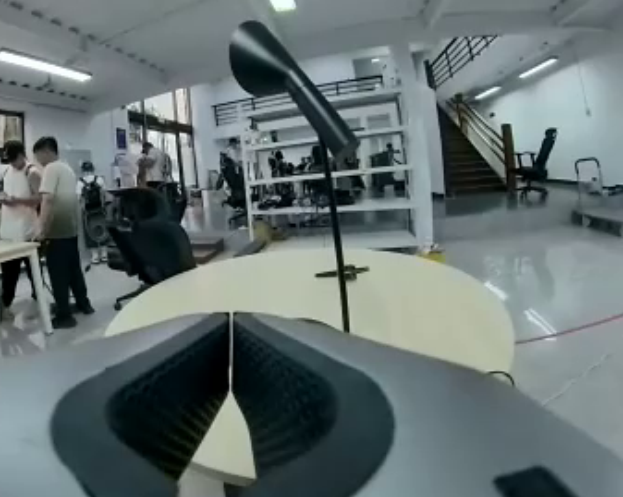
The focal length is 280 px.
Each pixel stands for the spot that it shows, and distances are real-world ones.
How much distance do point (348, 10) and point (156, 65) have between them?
2780mm

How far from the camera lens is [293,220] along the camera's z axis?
4.20m

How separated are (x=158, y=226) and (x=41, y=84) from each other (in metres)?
4.32

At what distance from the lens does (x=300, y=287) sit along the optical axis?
0.89 m

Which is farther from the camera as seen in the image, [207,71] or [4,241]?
[207,71]

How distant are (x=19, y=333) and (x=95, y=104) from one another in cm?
418.0

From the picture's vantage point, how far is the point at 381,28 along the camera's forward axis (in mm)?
3007

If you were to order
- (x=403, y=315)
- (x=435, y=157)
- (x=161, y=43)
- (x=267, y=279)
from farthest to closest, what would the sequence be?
1. (x=435, y=157)
2. (x=161, y=43)
3. (x=267, y=279)
4. (x=403, y=315)

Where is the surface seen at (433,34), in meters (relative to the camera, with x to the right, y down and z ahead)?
(1.787, -2.631, 3.006)

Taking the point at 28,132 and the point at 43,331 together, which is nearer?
the point at 43,331

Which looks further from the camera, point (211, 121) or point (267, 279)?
point (211, 121)

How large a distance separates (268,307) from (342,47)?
3719 mm

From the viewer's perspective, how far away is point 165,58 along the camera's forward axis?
2.83 meters

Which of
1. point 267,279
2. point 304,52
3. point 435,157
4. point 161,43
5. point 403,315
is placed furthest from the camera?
point 435,157

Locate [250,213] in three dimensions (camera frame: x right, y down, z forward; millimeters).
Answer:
(-720, -406, 3297)

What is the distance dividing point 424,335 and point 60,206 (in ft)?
8.16

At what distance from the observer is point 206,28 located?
2.38m

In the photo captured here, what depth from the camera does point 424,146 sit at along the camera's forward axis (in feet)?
10.48

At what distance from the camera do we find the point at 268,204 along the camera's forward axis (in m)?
3.38

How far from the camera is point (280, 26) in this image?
8.881 ft

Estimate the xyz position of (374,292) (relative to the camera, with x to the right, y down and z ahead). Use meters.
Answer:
(0.175, 0.124, 0.819)

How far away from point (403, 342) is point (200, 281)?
66.8cm

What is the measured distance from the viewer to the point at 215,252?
3.80 metres
